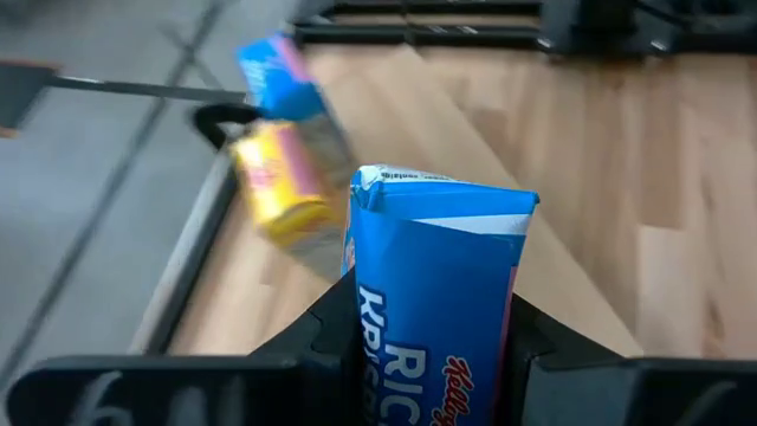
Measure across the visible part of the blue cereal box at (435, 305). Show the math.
True span: about 2.6 cm
Edges: (357, 291), (506, 318)
Span in the image = sqrt((506 - 357)^2 + (318 - 291)^2) = 151 px
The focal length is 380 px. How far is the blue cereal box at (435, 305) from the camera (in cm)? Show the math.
Distance = focal length * true span / span in the image = 380 * 2.6 / 151 = 6.5 cm
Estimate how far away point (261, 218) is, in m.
0.209
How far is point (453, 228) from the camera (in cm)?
6.4
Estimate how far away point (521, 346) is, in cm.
6.3
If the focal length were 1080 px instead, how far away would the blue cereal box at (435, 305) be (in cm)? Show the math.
Distance = focal length * true span / span in the image = 1080 * 2.6 / 151 = 18.6 cm
